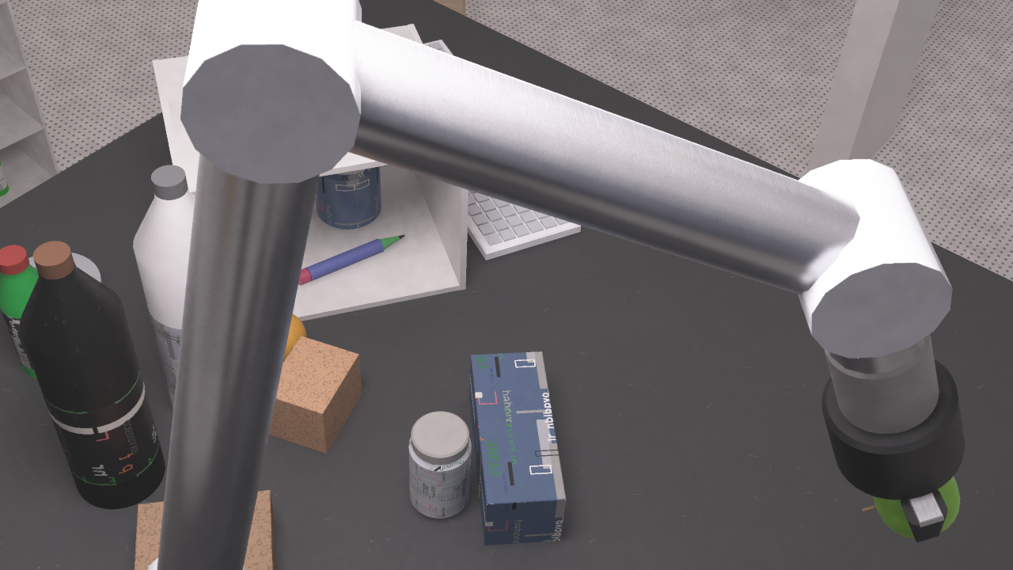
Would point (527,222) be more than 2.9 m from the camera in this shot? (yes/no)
no
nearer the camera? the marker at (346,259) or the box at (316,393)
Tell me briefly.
Should be the box.
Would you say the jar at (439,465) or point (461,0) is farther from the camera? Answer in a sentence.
That's point (461,0).
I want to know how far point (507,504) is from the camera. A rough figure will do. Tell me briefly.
Close to 1.1 m.
